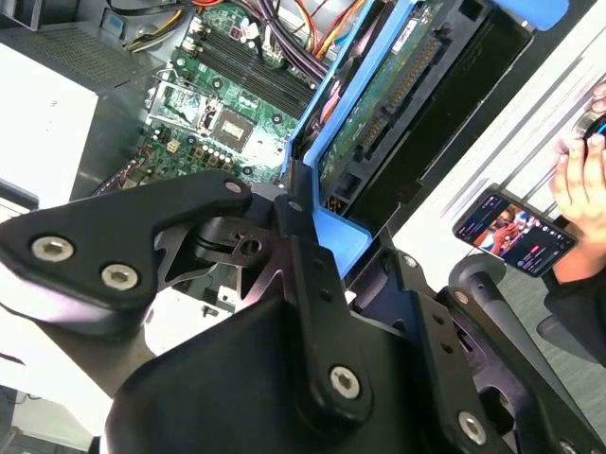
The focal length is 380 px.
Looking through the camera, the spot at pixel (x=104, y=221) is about 0.075 metres away.
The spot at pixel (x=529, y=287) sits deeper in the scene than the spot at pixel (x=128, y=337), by 1.575 metres.
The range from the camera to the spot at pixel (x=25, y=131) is 0.298 metres.
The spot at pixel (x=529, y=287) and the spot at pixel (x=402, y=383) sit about 1.865 metres from each other.
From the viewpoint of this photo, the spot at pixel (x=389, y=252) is 0.131 metres away.
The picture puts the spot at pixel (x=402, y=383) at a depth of 0.078 metres.
